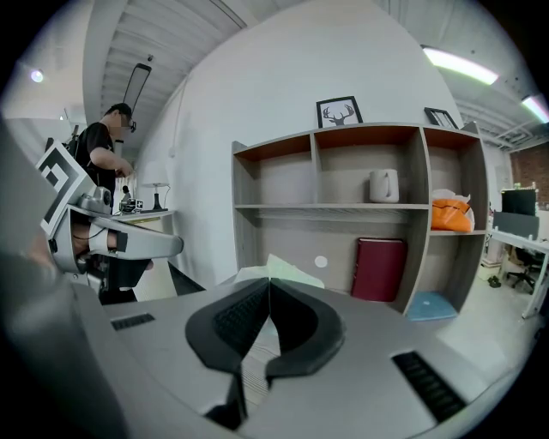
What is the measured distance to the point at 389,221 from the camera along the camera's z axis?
1.152ft

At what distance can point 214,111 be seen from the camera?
70.3 cm

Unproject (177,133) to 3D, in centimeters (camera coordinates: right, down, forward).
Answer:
(-95.7, -83.2, 98.8)

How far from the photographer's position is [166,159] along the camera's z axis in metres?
1.142

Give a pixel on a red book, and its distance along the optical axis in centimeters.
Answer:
[379,267], 34.1 centimeters

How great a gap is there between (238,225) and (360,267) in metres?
0.477

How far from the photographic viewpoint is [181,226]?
1.021m

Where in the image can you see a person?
(103, 151)

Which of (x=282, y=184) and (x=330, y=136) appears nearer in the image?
(x=330, y=136)

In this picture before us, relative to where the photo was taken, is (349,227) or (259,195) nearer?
(349,227)

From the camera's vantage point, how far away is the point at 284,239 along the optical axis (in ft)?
1.788

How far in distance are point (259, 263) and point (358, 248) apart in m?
0.447

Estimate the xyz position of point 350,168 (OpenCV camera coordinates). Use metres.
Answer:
(0.266, -0.167, 0.397)

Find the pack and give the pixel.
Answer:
(287, 269)

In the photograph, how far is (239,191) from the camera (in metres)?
0.512

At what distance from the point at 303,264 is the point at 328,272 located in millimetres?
106

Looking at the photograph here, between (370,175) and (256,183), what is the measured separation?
45.5 cm

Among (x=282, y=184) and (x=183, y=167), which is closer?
(x=282, y=184)

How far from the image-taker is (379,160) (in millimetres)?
345

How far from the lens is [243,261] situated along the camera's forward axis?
53.8 cm
